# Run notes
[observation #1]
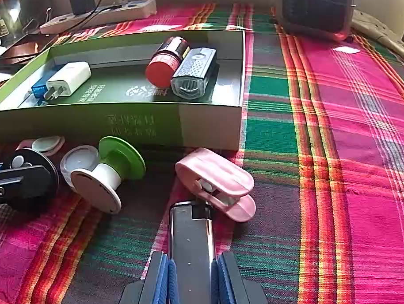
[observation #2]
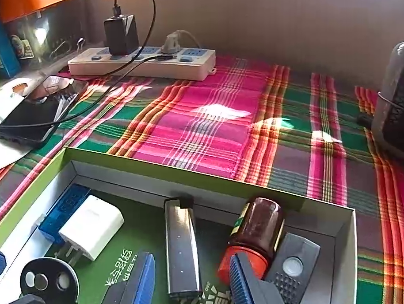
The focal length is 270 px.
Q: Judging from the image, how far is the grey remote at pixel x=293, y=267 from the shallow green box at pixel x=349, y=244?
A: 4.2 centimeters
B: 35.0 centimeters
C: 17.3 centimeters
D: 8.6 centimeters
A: A
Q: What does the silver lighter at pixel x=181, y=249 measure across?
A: 2.1 centimeters
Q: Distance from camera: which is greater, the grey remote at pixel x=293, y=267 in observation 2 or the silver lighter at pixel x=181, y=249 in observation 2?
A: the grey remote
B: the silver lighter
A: B
